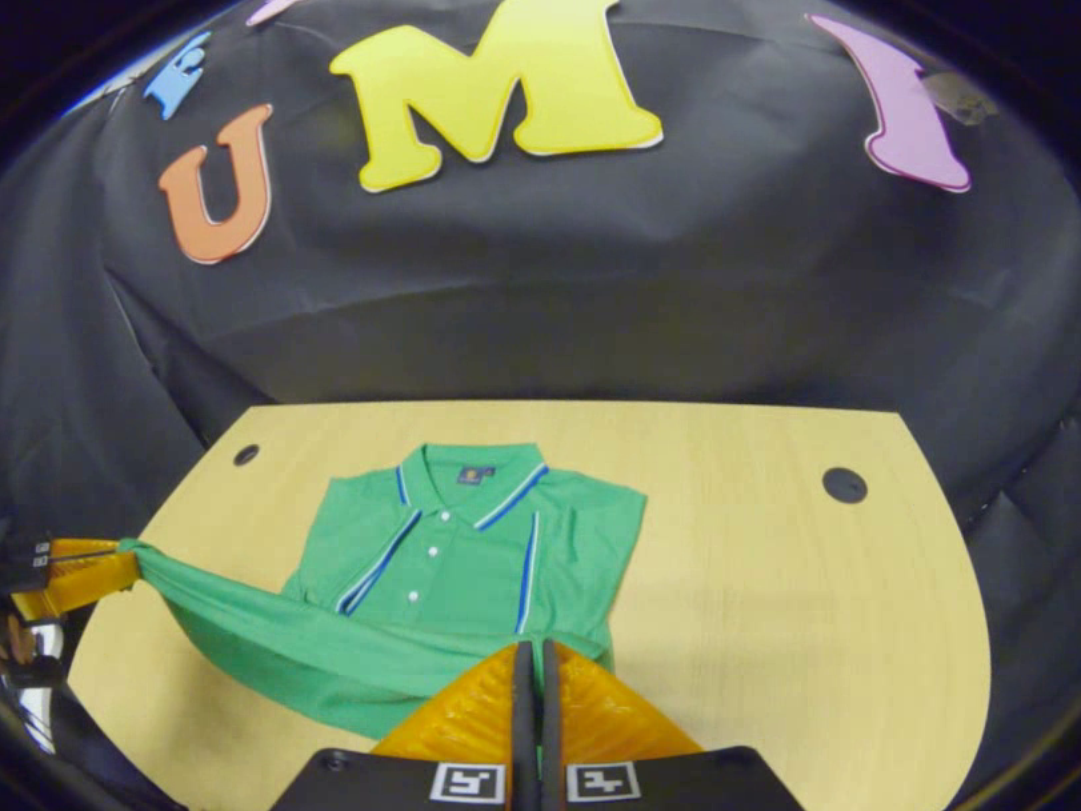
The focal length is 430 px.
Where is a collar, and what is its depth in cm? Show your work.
Location: (515, 459)
Edge pixels: (397, 487), (531, 487)
Size in the image = 531 - 397 = 134 px
Physical size: about 15.5 cm
Distance from the camera = focal length * physical size / size in the image = 430 * 15.5 / 134 = 49.7 cm
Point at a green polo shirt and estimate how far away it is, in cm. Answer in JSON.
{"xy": [468, 542], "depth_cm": 41.1}
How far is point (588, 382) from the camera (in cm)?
54.7
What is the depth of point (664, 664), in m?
0.279
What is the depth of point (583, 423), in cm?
53.4
